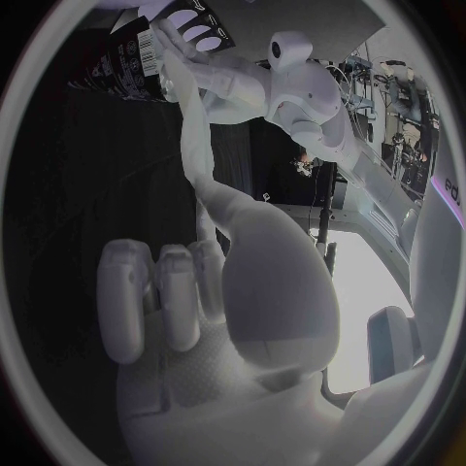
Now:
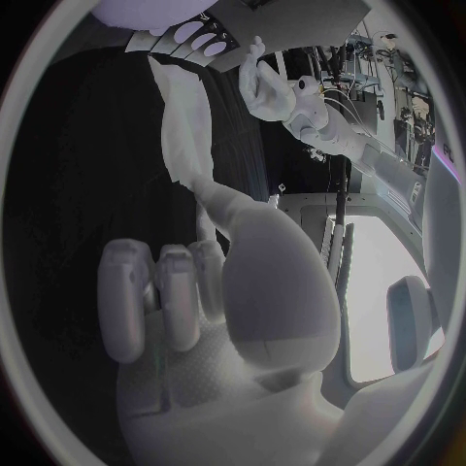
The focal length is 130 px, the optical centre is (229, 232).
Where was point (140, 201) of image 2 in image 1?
[115, 197]
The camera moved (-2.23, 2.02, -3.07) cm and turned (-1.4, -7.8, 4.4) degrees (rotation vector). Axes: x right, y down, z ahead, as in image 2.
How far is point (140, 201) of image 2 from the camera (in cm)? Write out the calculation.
Same point in image 1: (115, 197)
Lens distortion: too large to triangulate
Estimated depth ≈ 50.1 cm
